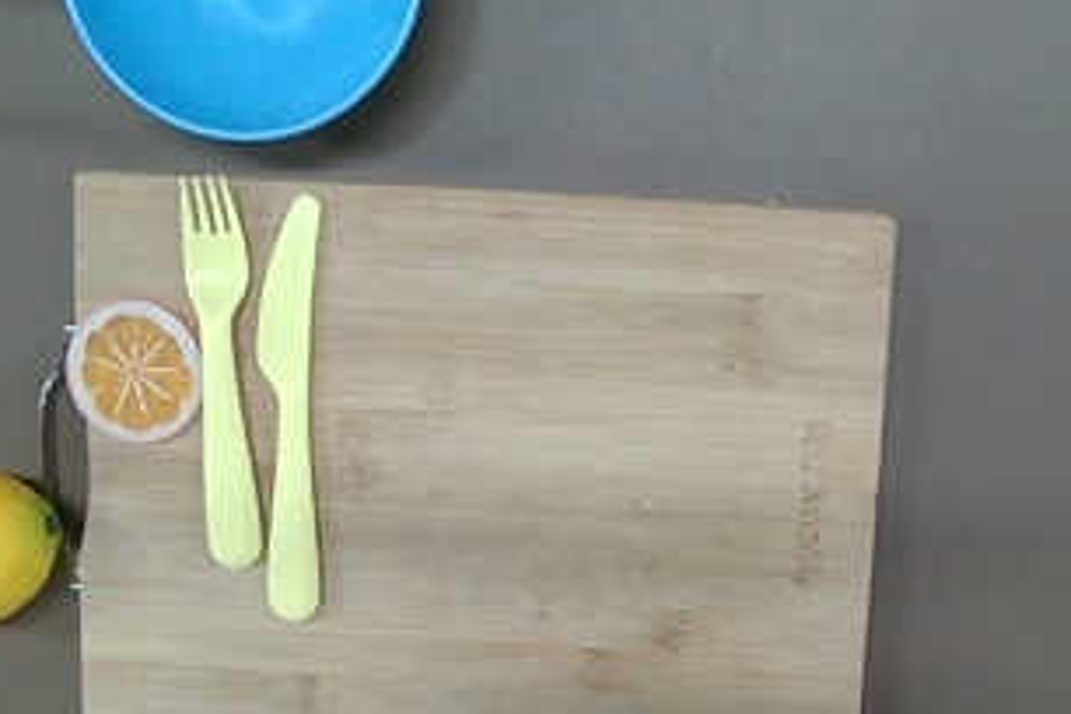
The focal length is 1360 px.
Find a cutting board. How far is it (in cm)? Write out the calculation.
Pixel: (596, 411)
Endpoints: (89, 449), (871, 501)
Apparent size = sqrt((871 - 89)^2 + (501 - 449)^2) = 784 px
True size ≈ 32.1 cm
Distance from the camera = focal length * true size / apparent size = 1360 * 32.1 / 784 = 55.7 cm
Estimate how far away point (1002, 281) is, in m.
0.548
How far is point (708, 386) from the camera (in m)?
0.543
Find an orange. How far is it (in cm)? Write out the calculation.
Pixel: (131, 358)
Endpoints: (134, 302), (134, 439)
Apparent size = 439 - 302 = 137 px
True size ≈ 5.5 cm
Distance from the camera = focal length * true size / apparent size = 1360 * 5.5 / 137 = 54.6 cm
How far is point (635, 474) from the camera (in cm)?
55.0
